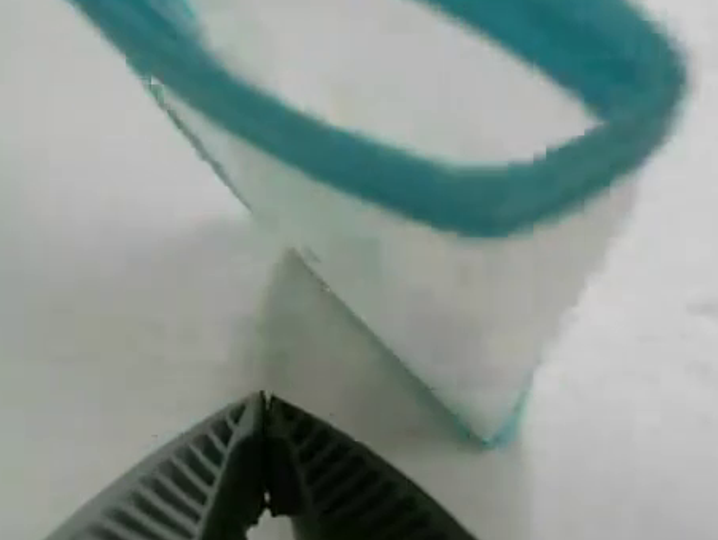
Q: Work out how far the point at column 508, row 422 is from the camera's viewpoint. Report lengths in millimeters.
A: Looks like 272 mm.
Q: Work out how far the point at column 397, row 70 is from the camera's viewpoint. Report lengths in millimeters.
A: Looks like 317 mm.
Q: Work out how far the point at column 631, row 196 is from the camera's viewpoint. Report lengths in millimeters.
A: Looks like 285 mm.
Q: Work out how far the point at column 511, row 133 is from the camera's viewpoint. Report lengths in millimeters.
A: Looks like 310 mm.
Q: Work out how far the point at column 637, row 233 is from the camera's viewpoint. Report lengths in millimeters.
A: Looks like 283 mm.
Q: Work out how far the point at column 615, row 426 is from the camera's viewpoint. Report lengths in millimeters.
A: Looks like 264 mm.
